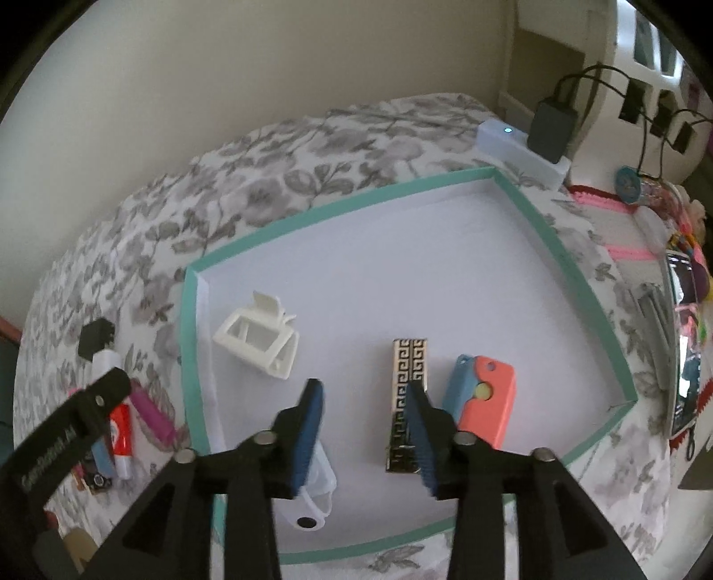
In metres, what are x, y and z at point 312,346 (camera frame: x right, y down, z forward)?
(-0.034, 0.022, 0.187)

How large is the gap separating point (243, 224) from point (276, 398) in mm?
179

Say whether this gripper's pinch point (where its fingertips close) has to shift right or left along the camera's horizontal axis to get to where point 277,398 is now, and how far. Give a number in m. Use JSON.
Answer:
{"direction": "left", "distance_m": 0.058}

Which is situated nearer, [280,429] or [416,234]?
[280,429]

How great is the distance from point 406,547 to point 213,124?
59.5 centimetres

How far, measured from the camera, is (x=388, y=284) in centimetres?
19.9

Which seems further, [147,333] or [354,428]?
[147,333]

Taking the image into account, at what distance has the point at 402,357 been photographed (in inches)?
6.26

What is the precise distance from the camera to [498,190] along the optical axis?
213 millimetres

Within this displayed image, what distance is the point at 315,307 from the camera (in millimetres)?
199

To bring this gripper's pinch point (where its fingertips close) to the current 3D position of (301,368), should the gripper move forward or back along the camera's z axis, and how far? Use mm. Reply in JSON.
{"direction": "forward", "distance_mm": 52}

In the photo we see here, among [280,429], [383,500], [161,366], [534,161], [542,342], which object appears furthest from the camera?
[534,161]

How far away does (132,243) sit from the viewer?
28.4 cm

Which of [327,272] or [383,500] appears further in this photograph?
[327,272]

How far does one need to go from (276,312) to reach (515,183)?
0.268 metres

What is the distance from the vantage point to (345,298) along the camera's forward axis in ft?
0.650

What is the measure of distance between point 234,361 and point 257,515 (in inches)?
6.27

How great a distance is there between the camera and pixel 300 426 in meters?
0.085

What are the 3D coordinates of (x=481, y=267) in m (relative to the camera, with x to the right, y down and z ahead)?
(0.092, -0.036, 0.195)

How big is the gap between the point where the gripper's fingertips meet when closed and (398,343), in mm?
44

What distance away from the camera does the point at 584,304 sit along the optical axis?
15.7cm

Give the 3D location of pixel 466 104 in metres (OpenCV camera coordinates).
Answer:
(0.168, -0.336, 0.321)

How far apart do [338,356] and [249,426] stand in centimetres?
8.0

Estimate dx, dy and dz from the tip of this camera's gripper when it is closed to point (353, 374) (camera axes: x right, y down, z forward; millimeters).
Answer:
(-7, 3, 46)

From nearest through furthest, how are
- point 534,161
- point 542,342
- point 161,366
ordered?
point 542,342 → point 161,366 → point 534,161

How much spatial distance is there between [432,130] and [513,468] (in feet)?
1.186

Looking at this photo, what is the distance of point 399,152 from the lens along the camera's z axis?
0.877ft
